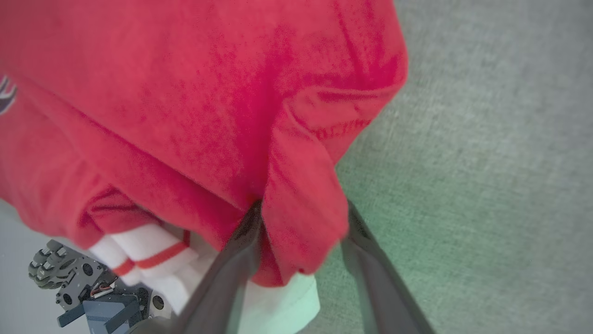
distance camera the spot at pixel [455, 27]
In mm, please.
85 millimeters
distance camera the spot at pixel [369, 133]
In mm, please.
99 millimeters
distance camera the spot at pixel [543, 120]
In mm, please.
86 millimeters
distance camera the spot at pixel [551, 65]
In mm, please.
82 millimeters
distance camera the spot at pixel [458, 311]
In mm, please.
112 millimeters
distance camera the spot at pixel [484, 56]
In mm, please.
85 millimeters
